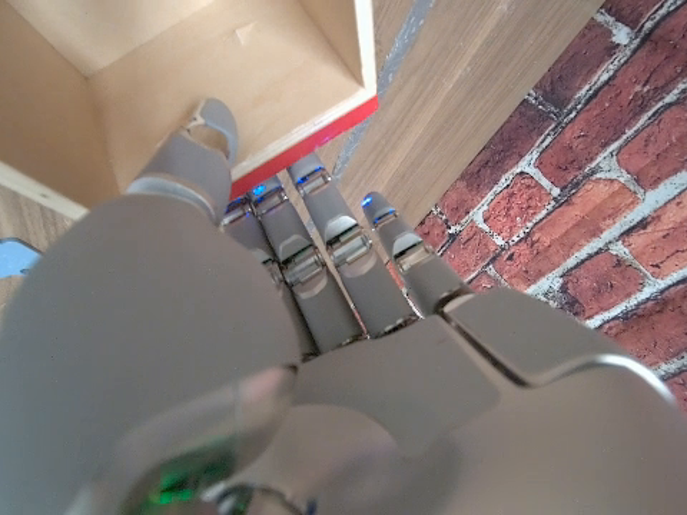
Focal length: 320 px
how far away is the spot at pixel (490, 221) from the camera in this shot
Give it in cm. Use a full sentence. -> From the viewpoint of this photo, the spot at pixel (490, 221) is 50.0 cm away.
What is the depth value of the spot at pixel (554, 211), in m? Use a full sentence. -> The camera is separated from the spot at pixel (554, 211) by 0.438 m.
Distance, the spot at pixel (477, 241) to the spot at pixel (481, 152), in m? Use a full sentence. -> The Euclidean distance from the spot at pixel (477, 241) to the spot at pixel (481, 152) measures 0.125 m.
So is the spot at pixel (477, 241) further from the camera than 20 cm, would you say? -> yep
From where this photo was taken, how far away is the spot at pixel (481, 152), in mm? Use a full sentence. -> From where the picture was taken, the spot at pixel (481, 152) is about 492 mm away.
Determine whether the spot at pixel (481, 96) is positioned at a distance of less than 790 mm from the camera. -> yep
